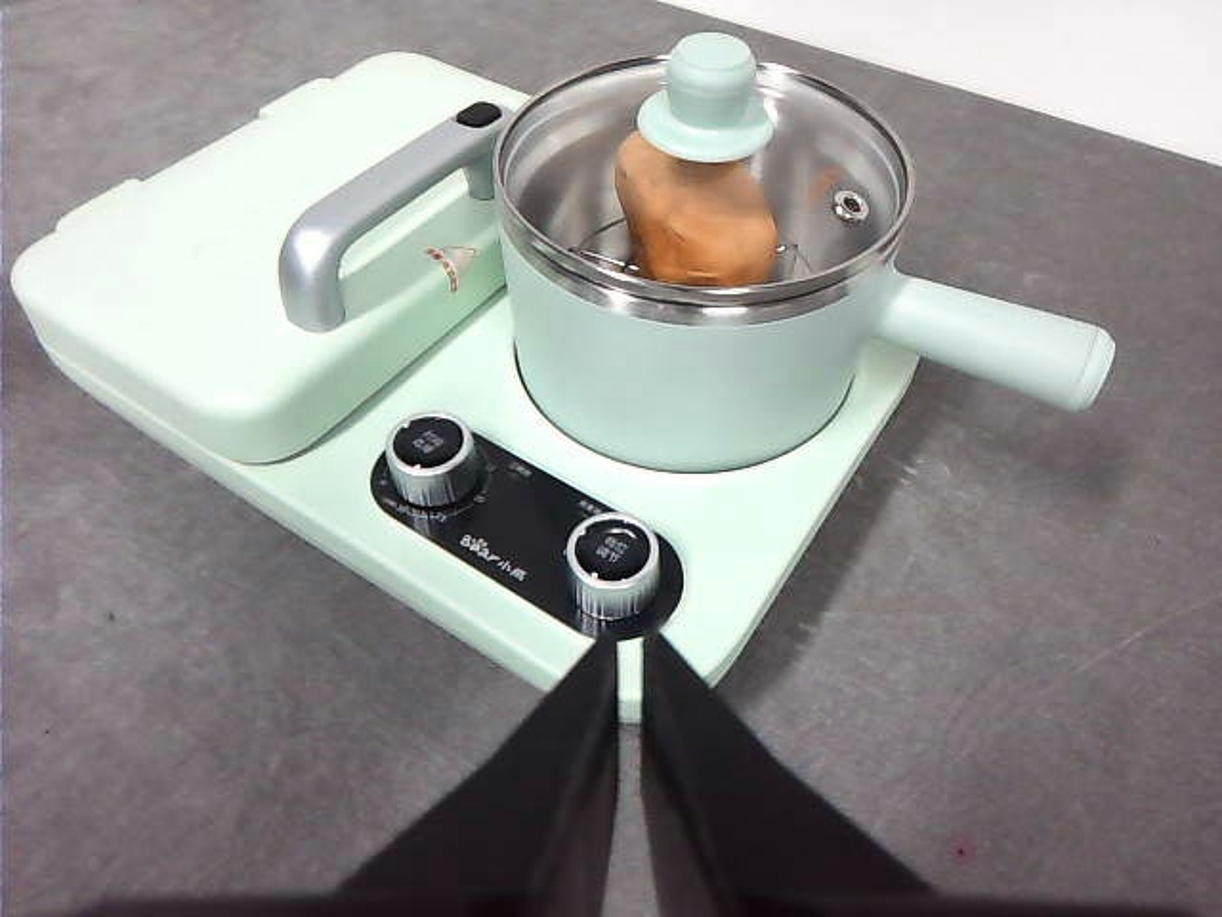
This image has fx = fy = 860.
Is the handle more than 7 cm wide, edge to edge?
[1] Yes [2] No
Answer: 2
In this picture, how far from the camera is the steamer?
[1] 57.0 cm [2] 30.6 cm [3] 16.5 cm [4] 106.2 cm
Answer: 2
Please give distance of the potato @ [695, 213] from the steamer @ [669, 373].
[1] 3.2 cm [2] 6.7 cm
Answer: 2
